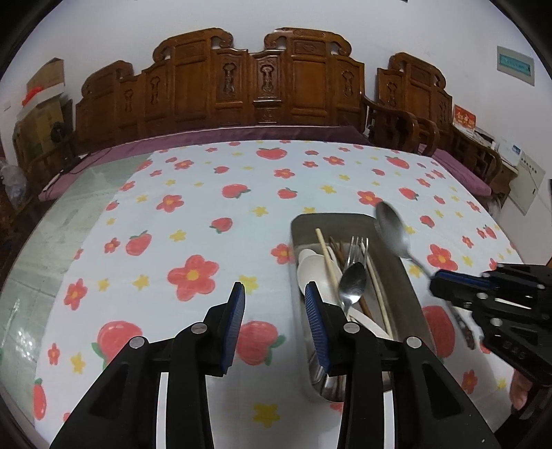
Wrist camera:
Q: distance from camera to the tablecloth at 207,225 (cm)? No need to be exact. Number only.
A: 32
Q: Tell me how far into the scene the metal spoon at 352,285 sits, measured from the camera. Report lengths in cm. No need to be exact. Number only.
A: 21
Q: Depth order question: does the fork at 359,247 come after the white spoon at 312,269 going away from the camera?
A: Yes.
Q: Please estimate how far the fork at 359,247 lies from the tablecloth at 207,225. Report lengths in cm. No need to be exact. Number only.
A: 23
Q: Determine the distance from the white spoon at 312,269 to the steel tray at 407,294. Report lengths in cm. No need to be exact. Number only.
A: 11
